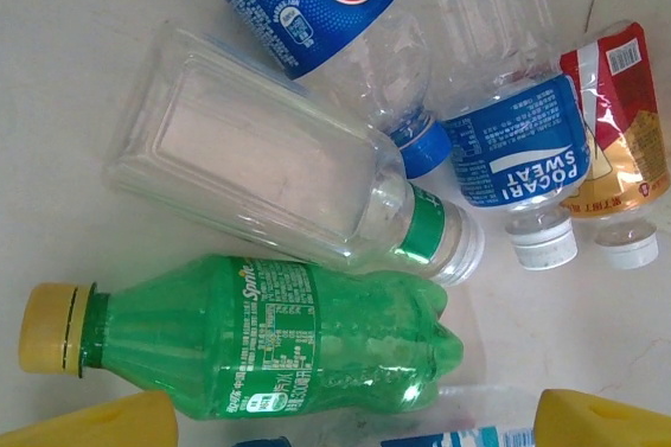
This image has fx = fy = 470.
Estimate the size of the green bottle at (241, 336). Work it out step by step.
Physical size ≈ 16.1 cm
Edges: (20, 336), (455, 336)
Apparent size = 455 − 20 = 435 px
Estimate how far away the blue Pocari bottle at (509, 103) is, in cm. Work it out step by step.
Physical size ≈ 5.7 cm
Edges: (444, 125), (571, 84)
Apparent size = √((571 − 444)² + (125 − 84)²) = 133 px
Distance from the camera = focal length × physical size ÷ apparent size = 470 × 5.7 ÷ 133 = 20.1 cm
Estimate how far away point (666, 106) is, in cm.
24.9
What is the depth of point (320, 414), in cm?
21.4
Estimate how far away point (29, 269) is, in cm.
17.5
